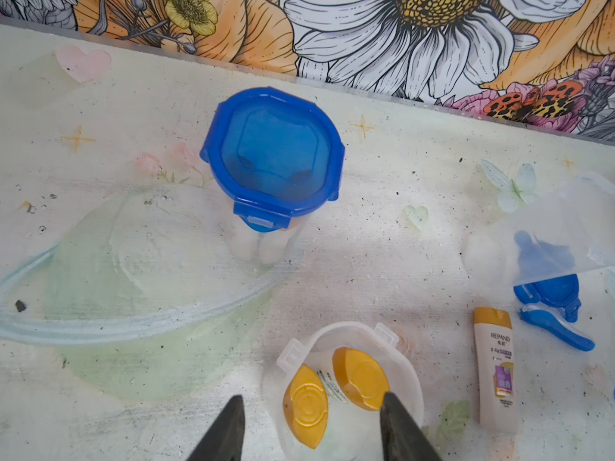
The sealed cup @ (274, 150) lies roughly 139 millimeters from the fingertips.
